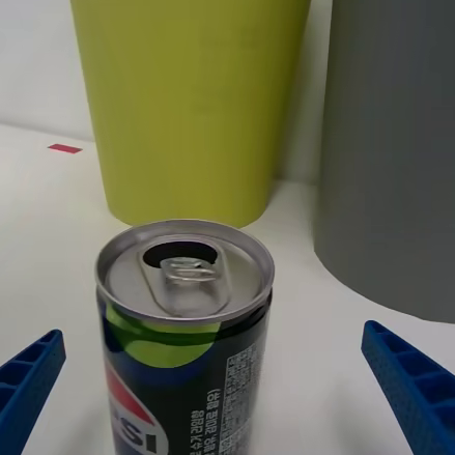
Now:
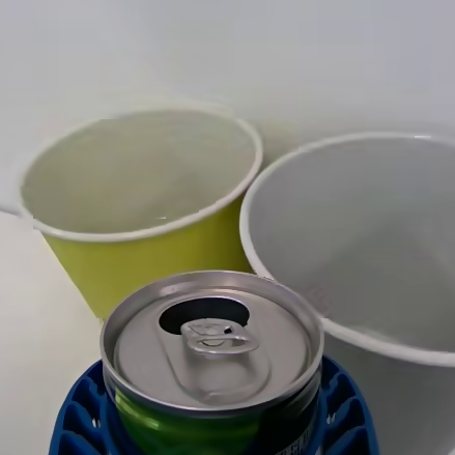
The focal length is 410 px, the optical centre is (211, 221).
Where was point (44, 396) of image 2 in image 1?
[8, 235]
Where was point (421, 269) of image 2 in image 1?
out of view
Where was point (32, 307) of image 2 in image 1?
[4, 176]
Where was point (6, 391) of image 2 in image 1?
out of view
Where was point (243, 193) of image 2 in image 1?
out of view
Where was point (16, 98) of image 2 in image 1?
out of view
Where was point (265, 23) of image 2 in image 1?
out of view
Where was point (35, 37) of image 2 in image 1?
out of view
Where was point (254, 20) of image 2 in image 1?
out of view
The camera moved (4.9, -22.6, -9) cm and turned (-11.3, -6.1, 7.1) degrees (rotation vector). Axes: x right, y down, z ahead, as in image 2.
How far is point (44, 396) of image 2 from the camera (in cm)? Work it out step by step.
In image 1: (8, 235)
Lens distortion: small
With the camera's turn undone = (8, 235) rotated by (11.3, 6.1, -7.1) degrees = (57, 176)
Shift in y = 176 - 396 = -220 px
Pixels from centre = 176 - 221 = -45 px
Depth = (focal length * move down - pixels from centre * move ahead) / shift = (410 * (-22.6) - (-45) * (-9)) / (-220) = (-9266 - 405) / (-220) = -9671 / (-220) = 44.0 cm
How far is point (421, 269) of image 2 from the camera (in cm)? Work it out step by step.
In image 1: out of view, so can't triangulate
Estimated depth ≈ 36.8 cm
